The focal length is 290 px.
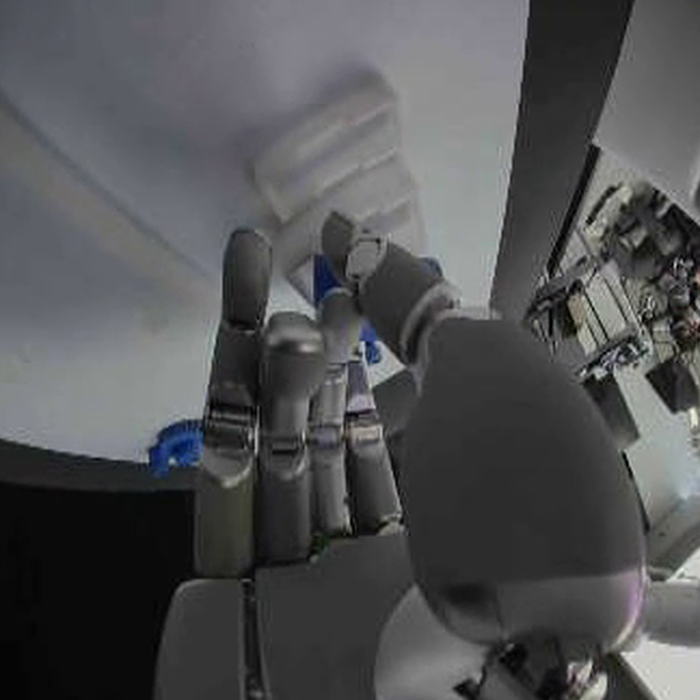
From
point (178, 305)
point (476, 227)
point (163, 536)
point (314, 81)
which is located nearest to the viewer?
point (314, 81)

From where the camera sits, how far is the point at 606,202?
133.7cm

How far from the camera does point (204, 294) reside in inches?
5.48

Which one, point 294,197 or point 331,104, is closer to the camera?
point 331,104

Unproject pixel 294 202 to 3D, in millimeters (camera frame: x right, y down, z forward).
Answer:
(-23, -48, 114)

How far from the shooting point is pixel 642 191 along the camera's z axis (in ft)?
4.433

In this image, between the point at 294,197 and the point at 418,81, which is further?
the point at 294,197

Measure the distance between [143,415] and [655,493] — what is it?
435.2 centimetres

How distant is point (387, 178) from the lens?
0.122 m

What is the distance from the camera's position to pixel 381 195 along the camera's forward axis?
128mm

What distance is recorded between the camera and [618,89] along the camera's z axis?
0.435ft

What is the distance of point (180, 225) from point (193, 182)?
0.057ft

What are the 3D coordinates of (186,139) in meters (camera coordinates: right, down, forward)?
(-0.058, -0.057, 0.084)

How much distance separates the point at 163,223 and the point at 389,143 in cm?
9.5

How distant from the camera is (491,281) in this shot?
0.244 m

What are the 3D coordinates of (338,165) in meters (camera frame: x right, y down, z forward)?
(-0.006, -0.058, 0.108)

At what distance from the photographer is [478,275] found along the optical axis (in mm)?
226

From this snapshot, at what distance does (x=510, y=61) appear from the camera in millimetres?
88

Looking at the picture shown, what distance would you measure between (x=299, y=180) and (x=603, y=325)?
11.324 feet

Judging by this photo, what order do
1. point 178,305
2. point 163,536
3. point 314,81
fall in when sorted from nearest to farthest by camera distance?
point 314,81 < point 178,305 < point 163,536

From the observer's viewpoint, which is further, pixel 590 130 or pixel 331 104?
pixel 590 130

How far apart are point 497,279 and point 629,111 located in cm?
17.9
